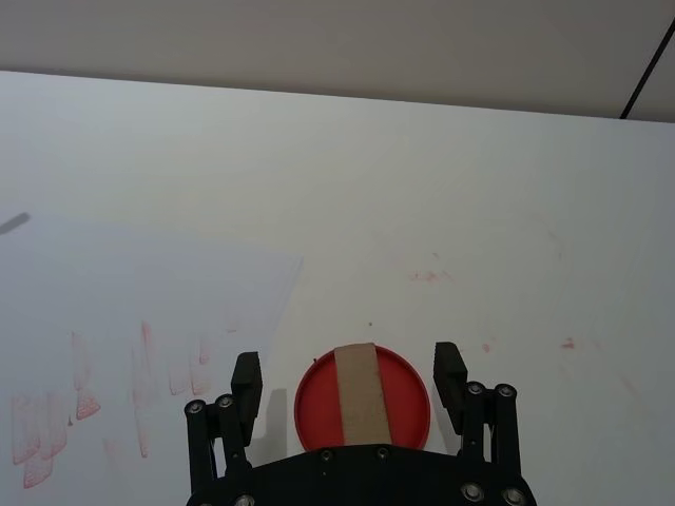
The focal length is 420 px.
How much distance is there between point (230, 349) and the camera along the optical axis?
0.225 meters

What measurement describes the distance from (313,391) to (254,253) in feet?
0.333

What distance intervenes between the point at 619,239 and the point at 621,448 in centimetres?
13.3

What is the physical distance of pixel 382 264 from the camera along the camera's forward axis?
257 millimetres

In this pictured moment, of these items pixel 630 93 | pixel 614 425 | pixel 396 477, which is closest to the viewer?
pixel 396 477

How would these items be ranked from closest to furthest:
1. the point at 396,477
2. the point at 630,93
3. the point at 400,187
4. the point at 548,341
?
the point at 396,477
the point at 548,341
the point at 400,187
the point at 630,93

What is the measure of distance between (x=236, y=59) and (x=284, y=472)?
35.9 centimetres

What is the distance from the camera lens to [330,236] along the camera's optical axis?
0.273 m

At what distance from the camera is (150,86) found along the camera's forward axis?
15.52 inches

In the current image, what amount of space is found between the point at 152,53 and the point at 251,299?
28.1cm

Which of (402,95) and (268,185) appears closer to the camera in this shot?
(268,185)

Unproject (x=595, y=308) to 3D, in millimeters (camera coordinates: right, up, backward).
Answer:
(146, -31, -231)

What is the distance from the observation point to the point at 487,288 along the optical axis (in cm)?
24.3

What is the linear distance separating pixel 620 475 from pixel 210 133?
0.346 meters

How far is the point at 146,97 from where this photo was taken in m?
0.384

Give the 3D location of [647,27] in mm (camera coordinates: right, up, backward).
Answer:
(215, 156, -285)

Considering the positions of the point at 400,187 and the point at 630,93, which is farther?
the point at 630,93

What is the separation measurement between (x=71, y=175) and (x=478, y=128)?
12.79 inches

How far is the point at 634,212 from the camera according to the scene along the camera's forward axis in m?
0.275

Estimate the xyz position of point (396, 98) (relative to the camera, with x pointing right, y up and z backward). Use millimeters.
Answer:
(54, 138, -369)

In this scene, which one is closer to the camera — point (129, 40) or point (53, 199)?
point (53, 199)

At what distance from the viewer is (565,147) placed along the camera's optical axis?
317 millimetres

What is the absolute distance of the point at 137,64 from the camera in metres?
0.395
